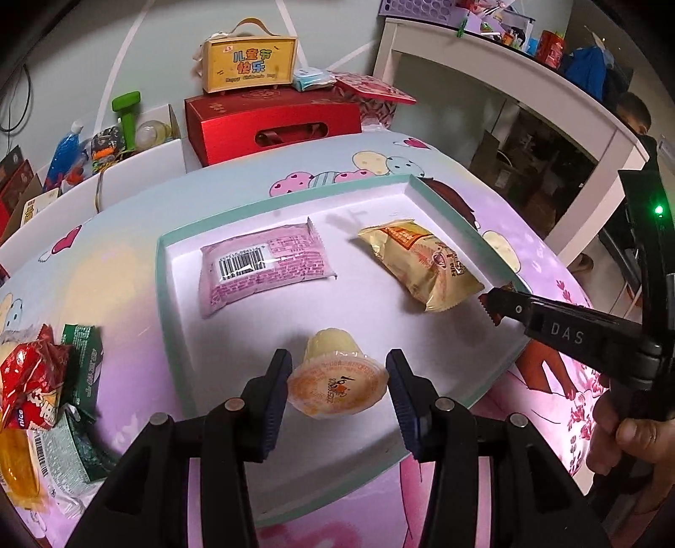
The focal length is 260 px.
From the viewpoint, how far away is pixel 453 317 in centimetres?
21.1

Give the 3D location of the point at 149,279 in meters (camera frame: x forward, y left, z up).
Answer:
(0.193, 0.171, 0.010)

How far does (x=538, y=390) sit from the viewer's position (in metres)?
0.18

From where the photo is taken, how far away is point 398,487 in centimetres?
13.2

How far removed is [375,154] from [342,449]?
381 mm

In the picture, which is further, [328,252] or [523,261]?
[523,261]

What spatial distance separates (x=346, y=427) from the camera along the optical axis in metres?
0.15

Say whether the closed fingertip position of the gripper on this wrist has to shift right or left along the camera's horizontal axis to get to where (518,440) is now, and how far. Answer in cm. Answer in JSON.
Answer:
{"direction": "right", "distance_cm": 5.5}

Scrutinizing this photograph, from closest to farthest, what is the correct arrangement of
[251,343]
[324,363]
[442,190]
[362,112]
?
1. [324,363]
2. [251,343]
3. [442,190]
4. [362,112]

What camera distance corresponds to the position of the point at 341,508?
0.397ft

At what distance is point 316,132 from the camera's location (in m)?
0.44

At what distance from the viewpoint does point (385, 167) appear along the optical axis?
1.104 ft

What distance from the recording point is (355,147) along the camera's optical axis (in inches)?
14.40

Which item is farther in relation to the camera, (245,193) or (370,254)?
(245,193)

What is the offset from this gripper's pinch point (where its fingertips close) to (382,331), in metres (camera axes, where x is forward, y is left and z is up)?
(0.065, -0.036, 0.003)

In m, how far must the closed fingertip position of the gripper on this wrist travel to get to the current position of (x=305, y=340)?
0.06

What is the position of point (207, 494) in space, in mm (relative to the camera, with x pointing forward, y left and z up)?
(40, 29, -47)

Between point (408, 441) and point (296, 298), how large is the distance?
147 mm

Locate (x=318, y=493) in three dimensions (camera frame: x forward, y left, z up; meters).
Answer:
(0.123, 0.011, -0.125)

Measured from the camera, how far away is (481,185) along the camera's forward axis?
0.37m

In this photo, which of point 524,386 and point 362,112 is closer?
point 524,386

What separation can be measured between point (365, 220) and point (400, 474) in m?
0.24

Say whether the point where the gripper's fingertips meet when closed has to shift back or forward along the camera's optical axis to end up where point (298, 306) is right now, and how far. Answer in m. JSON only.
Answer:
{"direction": "forward", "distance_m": 0.069}

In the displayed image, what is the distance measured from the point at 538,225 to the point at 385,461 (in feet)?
5.63

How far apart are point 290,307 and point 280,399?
0.11 metres

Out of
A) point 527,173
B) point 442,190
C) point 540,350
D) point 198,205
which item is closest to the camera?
point 540,350

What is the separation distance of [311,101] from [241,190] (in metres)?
0.29
